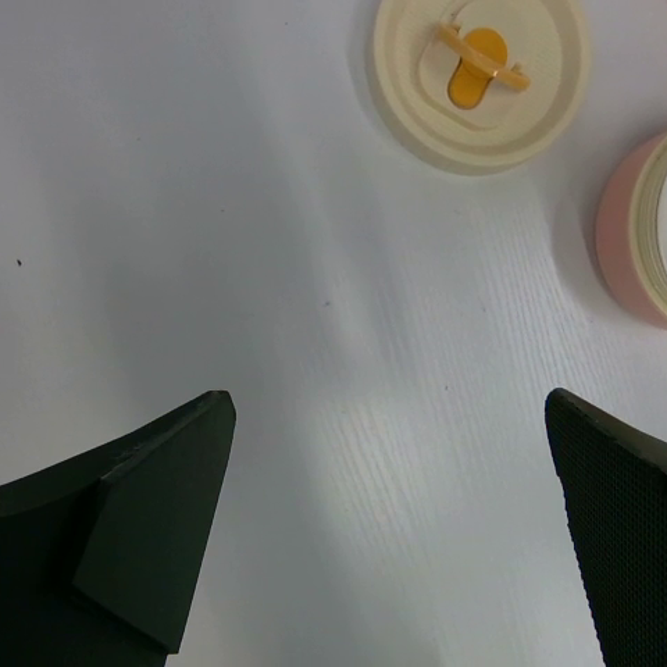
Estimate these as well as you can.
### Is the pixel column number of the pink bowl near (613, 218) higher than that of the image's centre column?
Yes

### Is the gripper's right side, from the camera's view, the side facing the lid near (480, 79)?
Yes

